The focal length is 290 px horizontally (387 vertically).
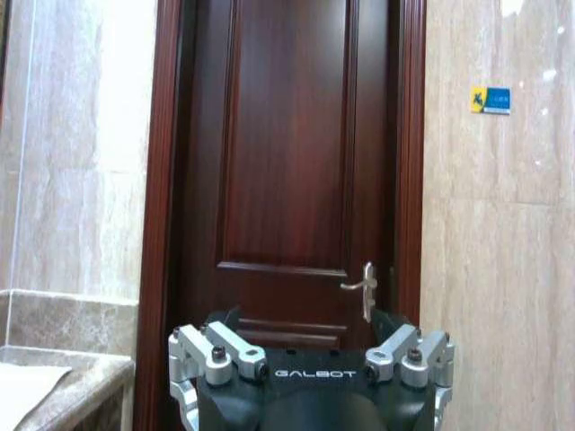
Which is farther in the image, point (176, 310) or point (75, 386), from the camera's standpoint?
point (176, 310)

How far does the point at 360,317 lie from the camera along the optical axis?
0.97 m

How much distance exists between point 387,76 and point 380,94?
2.01 inches

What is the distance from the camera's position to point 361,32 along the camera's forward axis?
3.335 feet

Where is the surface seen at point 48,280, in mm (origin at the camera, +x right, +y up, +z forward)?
(-716, -135, 868)

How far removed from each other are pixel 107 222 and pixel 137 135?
0.712 feet

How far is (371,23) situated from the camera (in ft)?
3.34

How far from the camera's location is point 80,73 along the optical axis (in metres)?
0.92

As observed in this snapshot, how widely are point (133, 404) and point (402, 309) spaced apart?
0.80 m

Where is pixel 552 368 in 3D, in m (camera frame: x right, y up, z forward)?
(0.787, -0.337, 0.888)

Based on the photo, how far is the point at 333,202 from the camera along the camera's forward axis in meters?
0.99

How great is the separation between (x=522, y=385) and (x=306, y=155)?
84.4 cm

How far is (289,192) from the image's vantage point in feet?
3.25

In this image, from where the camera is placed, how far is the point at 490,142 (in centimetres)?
90.4

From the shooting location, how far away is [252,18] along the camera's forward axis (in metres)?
1.01

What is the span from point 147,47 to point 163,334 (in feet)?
2.19

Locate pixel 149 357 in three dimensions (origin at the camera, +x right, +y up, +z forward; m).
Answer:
(-0.404, -0.297, 0.842)

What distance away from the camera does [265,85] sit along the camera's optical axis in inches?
39.48

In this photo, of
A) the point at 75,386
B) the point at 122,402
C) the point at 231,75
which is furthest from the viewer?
the point at 231,75

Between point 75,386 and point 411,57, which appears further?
point 411,57

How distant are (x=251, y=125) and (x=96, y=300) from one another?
0.62m

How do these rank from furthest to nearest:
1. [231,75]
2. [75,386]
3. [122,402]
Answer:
[231,75] > [122,402] > [75,386]

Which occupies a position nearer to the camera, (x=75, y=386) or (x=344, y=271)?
(x=75, y=386)
